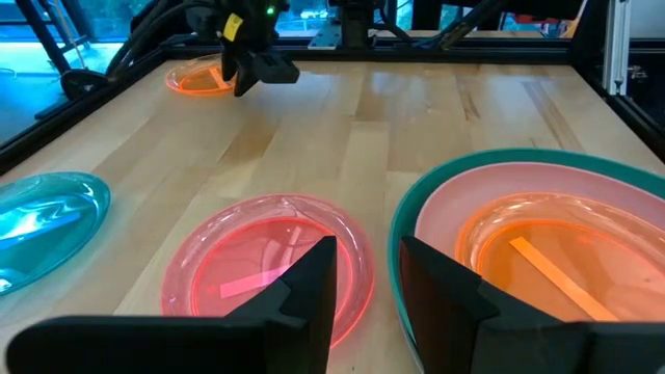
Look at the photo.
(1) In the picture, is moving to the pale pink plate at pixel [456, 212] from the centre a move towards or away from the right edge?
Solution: Towards
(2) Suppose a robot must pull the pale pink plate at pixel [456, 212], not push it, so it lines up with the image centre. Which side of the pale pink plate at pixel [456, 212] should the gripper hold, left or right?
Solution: Left
